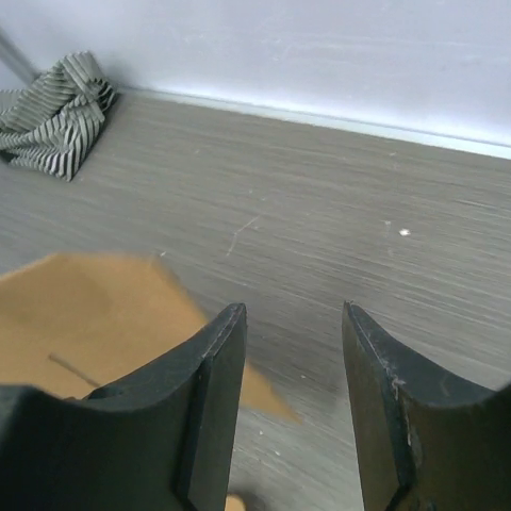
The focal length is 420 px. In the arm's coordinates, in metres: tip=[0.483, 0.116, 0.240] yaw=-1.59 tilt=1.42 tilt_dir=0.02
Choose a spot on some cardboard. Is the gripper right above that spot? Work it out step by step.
Cardboard: at (66, 324)
Spot straight below the gripper: (356, 420)
Gap right in the image ≈ -0.126 m
Gap up in the image ≈ 0.019 m
Image right, in the arm's axes = (cos(yaw), sin(yaw)) = (cos(-1.59), sin(-1.59)) = (-0.019, -1.000)
Image up, in the arm's axes = (-sin(yaw), cos(yaw)) = (1.000, -0.019)
Move = gap right × image right + gap up × image up = -0.126 × (-0.019, -1.000) + 0.019 × (1.000, -0.019) = (0.021, 0.126) m
Target = tip + move = (0.483, 0.116) + (0.021, 0.126) = (0.504, 0.242) m
Distance to move = √(0.021² + 0.126²) = 0.128 m
Lined up (within 0.02 m)? 0.128 ≥ 0.02, so no
